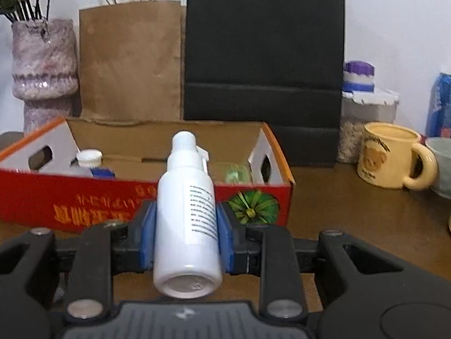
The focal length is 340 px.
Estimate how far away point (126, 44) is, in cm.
59.8
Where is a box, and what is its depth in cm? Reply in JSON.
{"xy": [76, 206], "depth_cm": 33.1}
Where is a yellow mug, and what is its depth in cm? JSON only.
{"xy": [396, 160], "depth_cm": 42.9}
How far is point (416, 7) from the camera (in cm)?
54.2
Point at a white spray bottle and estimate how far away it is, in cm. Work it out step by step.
Position in the image: (188, 210)
Edges: (157, 213), (216, 217)
Apparent size = √((216 − 157)² + (217 − 213)²) = 59 px
True size ≈ 2.3 cm
Depth = focal length × true size / apparent size = 340 × 2.3 / 59 = 13.3 cm
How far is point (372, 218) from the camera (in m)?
0.364
